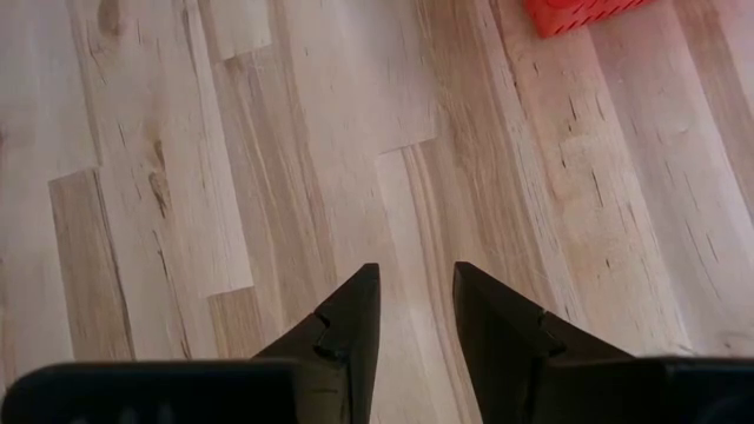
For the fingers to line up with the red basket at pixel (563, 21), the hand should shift 8.0 centimeters to the right.
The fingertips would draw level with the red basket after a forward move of 11.9 centimeters.
